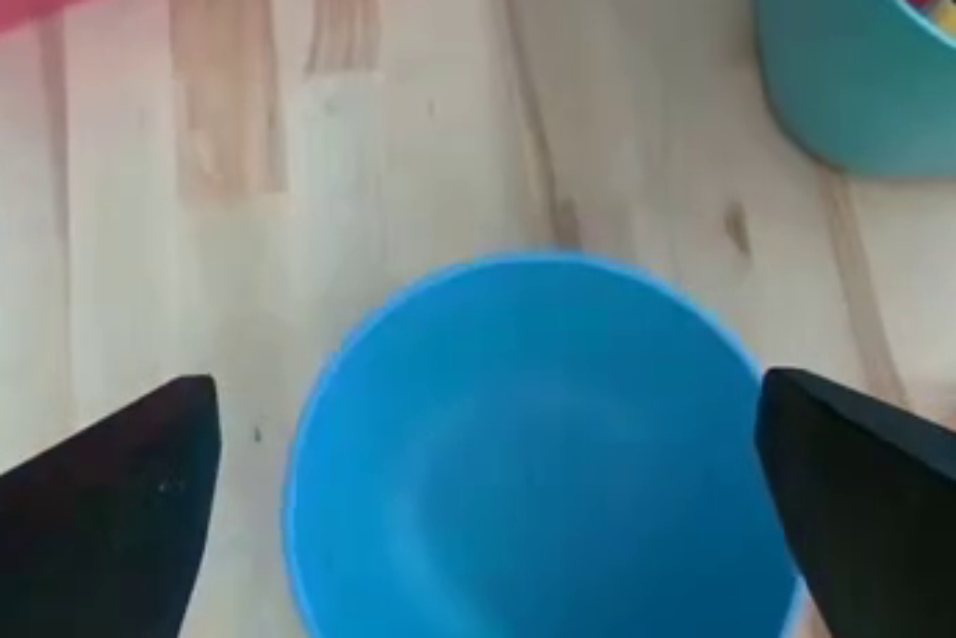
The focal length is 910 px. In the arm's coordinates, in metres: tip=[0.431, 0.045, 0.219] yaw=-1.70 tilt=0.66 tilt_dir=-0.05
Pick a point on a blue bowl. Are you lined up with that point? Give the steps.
Blue bowl: pixel (544, 503)
Going straight down, the gripper lands at: (491, 507)
Error right in the picture ≈ 0.019 m
Error up in the picture ≈ 0.001 m
Picture right, in the arm's axes = (cos(yaw), sin(yaw)) = (cos(-1.70), sin(-1.70)) = (-0.129, -0.992)
Picture up, in the arm's axes = (-sin(yaw), cos(yaw)) = (0.992, -0.129)
Move = error right · picture right + error up · picture up = 0.019 · (-0.129, -0.992) + 0.001 · (0.992, -0.129) = (-0.001, -0.019) m
Goal = tip + move = (0.431, 0.045) + (-0.001, -0.019) = (0.430, 0.026) m
Length of the move = √((-0.001)² + (-0.019)²) = 0.019 m
Lined up (within 0.02 m)? 0.019 < 0.02, so yes
